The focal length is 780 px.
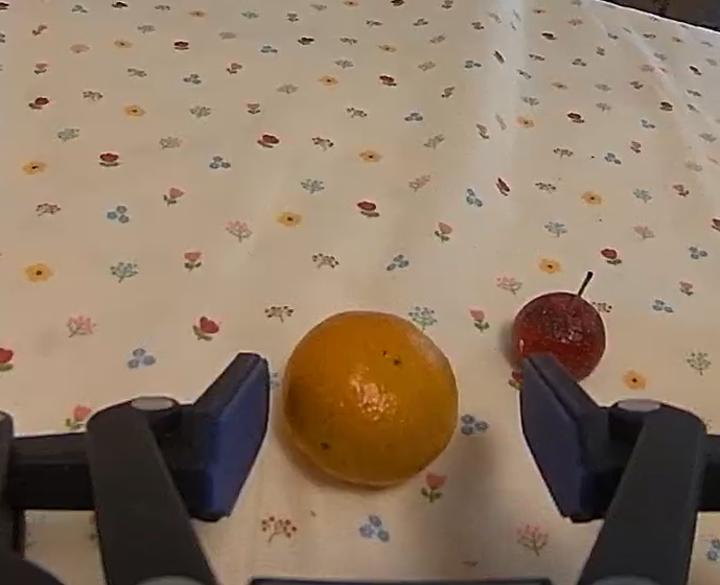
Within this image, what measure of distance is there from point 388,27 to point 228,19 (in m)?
0.077

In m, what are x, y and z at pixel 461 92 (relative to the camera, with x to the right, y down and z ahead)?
(0.041, -0.080, 0.305)

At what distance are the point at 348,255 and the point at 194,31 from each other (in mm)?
151

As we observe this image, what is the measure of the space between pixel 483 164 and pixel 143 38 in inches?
6.13

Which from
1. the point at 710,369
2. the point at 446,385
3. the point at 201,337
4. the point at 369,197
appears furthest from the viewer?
the point at 369,197

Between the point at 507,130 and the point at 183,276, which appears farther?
the point at 507,130

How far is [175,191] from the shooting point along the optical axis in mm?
243

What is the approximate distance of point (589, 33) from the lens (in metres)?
0.389

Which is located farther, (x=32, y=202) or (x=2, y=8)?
(x=2, y=8)

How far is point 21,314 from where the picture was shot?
19.8 cm

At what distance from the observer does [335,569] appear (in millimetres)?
164

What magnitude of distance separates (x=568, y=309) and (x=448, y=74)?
0.150 meters

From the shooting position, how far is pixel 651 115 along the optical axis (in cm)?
33.5

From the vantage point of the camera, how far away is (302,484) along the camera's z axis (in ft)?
0.584

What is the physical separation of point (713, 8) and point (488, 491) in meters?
2.400

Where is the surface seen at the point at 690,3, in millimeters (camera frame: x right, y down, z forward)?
(1034, -883, 2156)

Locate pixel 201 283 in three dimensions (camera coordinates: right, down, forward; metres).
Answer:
(-0.045, -0.002, 0.218)

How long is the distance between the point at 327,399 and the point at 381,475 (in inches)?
0.84

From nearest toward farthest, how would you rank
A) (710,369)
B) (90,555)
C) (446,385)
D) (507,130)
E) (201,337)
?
(90,555) → (446,385) → (201,337) → (710,369) → (507,130)

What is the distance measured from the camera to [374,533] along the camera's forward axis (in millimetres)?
171

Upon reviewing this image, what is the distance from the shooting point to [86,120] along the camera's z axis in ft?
0.861

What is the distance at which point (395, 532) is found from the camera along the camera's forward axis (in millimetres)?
173

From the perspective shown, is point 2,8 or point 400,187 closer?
point 400,187
